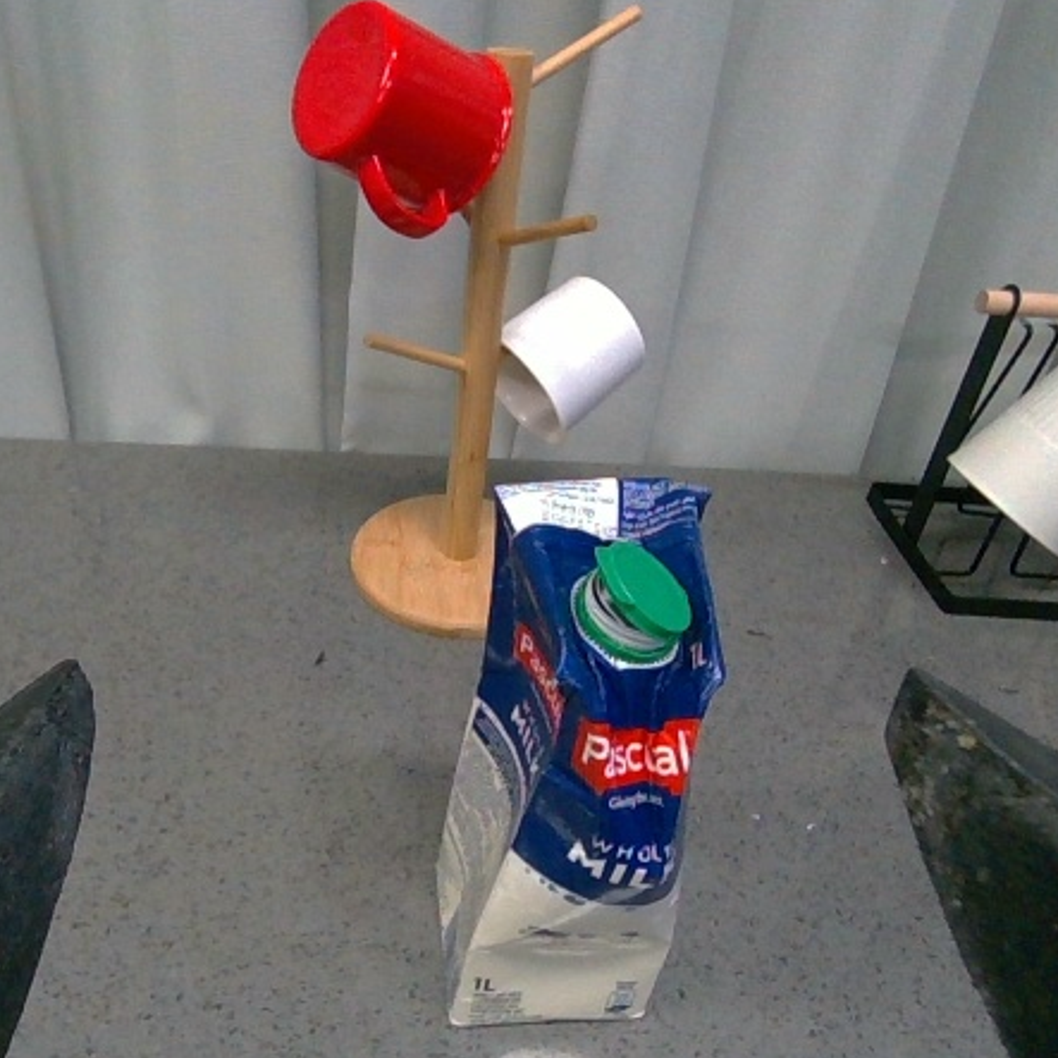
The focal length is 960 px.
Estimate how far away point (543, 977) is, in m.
0.333
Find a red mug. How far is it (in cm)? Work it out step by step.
Location: (392, 103)
Endpoints: (300, 72), (492, 168)
Size in the image = √((492 − 300)² + (168 − 72)²) = 215 px
True size ≈ 9.1 cm
Distance = focal length × true size / size in the image = 960 × 9.1 / 215 = 40.6 cm
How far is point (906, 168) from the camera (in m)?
0.593
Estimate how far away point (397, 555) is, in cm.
57.5
